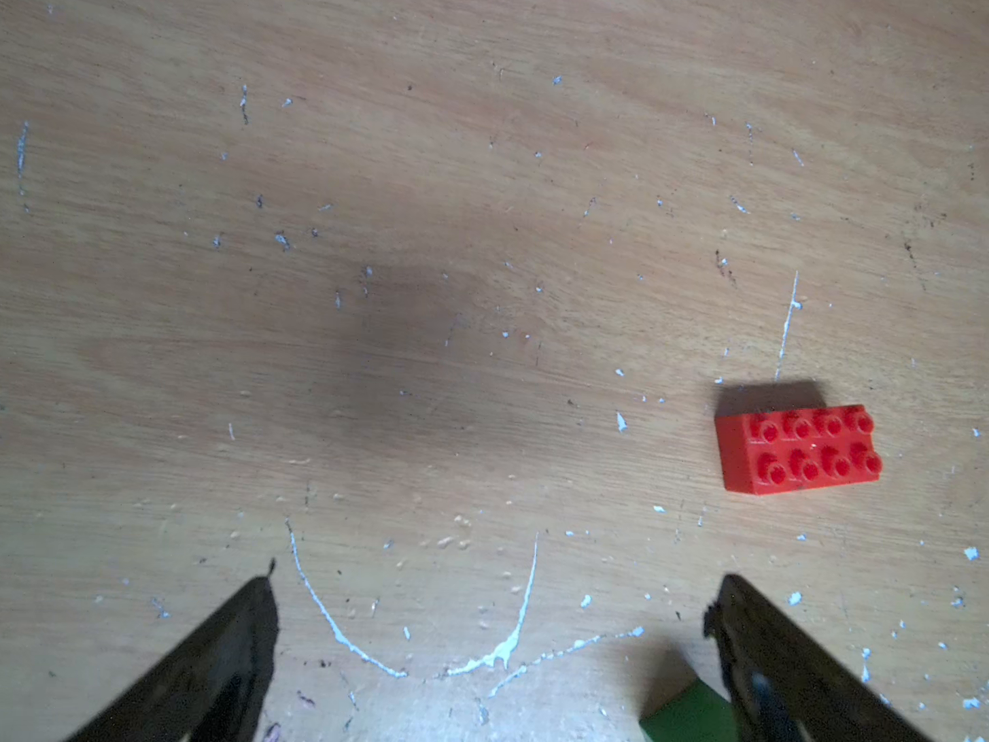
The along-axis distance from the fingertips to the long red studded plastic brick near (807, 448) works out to 10 cm.
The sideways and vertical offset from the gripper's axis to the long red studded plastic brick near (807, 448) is 14 cm to the right and 4 cm down.
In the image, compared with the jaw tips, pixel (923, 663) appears lower.
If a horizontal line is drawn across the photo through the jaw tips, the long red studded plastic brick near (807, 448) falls above it.
